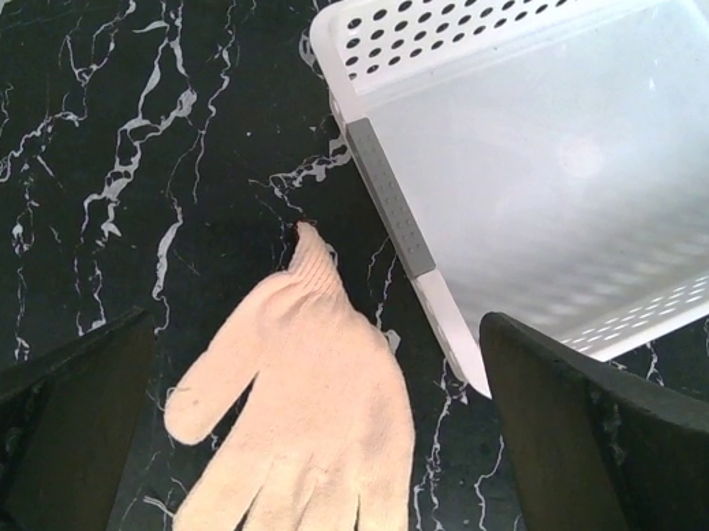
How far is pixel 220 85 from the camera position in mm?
346

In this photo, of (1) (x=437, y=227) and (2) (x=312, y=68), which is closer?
(1) (x=437, y=227)

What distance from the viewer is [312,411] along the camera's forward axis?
0.962 ft

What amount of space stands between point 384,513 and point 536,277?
161 mm

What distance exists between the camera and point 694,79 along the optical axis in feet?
1.199

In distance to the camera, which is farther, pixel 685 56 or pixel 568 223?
pixel 685 56

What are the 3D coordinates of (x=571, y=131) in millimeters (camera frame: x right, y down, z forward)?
(140, -86, 352)

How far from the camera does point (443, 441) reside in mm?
304

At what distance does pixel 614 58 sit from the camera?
0.366 meters

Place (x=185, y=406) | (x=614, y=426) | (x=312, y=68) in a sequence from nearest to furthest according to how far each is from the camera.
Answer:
1. (x=614, y=426)
2. (x=185, y=406)
3. (x=312, y=68)

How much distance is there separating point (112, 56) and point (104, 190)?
0.317 ft

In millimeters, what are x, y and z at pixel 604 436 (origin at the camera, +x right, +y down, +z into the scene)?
(40, 27, 88)

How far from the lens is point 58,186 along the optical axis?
323mm

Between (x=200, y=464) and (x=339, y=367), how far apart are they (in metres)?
0.094

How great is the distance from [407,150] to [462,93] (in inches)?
2.19

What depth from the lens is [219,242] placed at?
1.055ft

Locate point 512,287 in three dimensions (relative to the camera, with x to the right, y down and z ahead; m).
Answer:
(0.094, 0.013, 0.327)

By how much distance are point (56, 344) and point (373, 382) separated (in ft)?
0.607

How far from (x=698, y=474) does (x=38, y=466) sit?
9.8 cm

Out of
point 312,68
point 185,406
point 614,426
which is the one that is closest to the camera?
point 614,426

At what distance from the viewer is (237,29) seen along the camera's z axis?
35.7 cm

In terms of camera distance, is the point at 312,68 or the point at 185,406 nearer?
the point at 185,406

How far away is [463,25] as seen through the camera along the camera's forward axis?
1.076 ft
